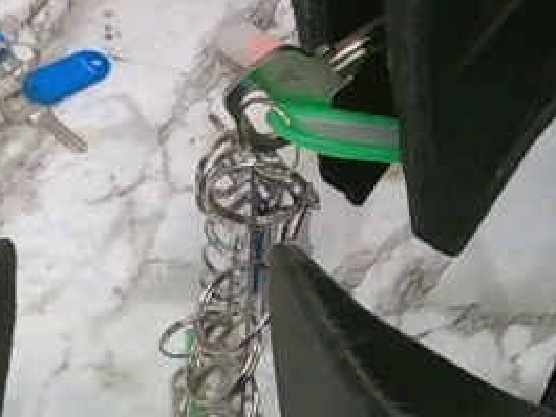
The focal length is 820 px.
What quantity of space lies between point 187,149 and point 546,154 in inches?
6.98

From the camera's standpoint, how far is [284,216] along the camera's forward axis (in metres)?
0.181

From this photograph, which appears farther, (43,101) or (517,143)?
(43,101)

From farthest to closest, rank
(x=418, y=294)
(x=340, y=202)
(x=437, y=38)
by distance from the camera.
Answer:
1. (x=340, y=202)
2. (x=418, y=294)
3. (x=437, y=38)

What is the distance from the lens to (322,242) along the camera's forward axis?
14.44 inches

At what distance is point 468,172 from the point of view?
0.538 feet

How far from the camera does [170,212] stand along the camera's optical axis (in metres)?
0.364

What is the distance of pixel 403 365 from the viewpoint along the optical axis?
0.093 meters

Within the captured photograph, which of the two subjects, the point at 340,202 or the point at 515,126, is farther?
the point at 340,202

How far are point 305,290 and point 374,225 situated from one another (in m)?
0.259

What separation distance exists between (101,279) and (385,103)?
0.190m

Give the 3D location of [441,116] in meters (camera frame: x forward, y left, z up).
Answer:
(0.156, -0.030, 0.017)

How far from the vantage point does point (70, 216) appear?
0.354 metres

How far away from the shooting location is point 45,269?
1.102ft

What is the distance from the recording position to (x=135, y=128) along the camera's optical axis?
0.391m

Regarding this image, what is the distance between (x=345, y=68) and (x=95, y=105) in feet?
0.801

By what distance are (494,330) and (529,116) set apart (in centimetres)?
20.2

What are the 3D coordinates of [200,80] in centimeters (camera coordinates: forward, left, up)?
(41.7, 4.0, 6.6)

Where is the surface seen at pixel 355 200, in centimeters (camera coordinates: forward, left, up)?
(19.6, -1.8, 0.2)

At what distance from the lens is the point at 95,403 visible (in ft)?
0.999

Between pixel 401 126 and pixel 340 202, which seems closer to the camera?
pixel 401 126

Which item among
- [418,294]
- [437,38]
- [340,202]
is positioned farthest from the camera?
[340,202]

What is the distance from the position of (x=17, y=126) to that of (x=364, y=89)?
247mm
